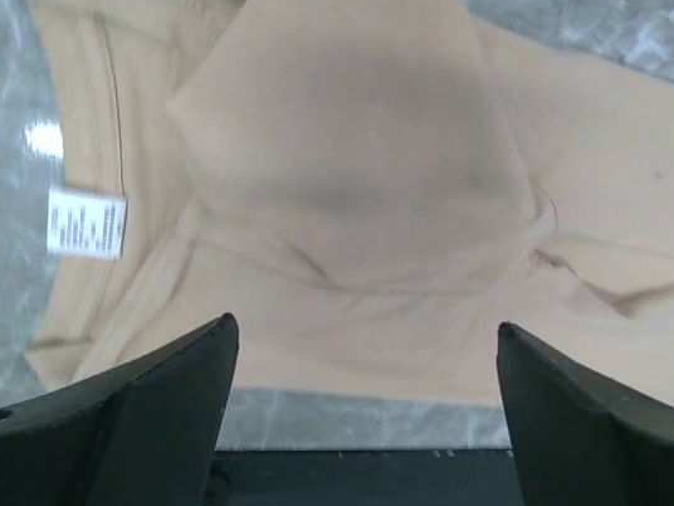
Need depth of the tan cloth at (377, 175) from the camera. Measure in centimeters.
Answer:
around 24.8 centimetres
